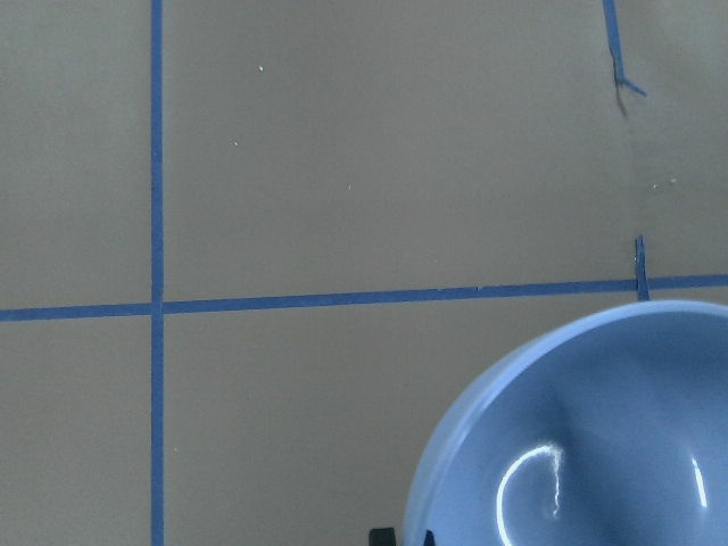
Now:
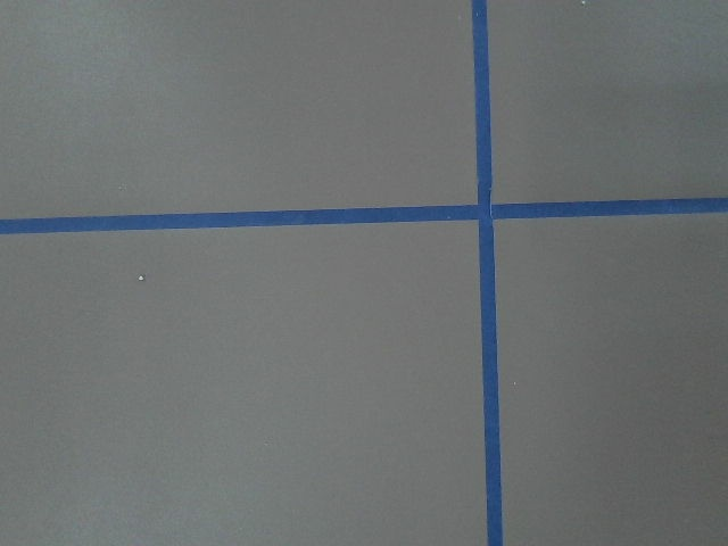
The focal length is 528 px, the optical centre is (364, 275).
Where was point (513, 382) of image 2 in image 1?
[177, 448]
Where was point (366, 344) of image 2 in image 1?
[59, 418]
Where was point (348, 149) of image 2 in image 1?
[52, 260]
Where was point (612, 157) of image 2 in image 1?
[257, 263]
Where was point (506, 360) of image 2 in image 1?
[172, 429]
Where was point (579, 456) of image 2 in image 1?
[230, 510]
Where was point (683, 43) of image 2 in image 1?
[312, 174]
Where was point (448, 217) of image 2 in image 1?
[128, 313]
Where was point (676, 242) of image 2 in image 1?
[307, 329]
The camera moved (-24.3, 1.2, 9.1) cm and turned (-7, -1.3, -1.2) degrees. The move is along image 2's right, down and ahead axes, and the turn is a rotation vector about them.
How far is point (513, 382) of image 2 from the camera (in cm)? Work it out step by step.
Match in image 1: (177, 448)
Lens distortion: small
Corrected for the turn = (177, 448) rotated by (7, 1.3, 1.2) degrees = (193, 374)
Disparity in x = 193 - 513 = -320 px
Pixels from centre = 193 - 364 = -171 px
Depth = (focal length · move right - pixels from centre · move ahead) / disparity = (528 · (-24.3) - (-171) · 9.1) / (-320) = (-12830.4 - (-1556.1)) / (-320) = -11274.3 / (-320) = 35.2 cm
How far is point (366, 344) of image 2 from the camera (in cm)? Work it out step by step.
Match in image 1: (59, 418)
Lens distortion: small
Corrected for the turn = (59, 418) rotated by (7, 1.3, 1.2) degrees = (80, 343)
Disparity in x = 80 - 366 = -286 px
Pixels from centre = 80 - 364 = -284 px
Depth = (focal length · move right - pixels from centre · move ahead) / disparity = (528 · (-24.3) - (-284) · 9.1) / (-286) = (-12830.4 - (-2584.4)) / (-286) = -10246 / (-286) = 35.8 cm
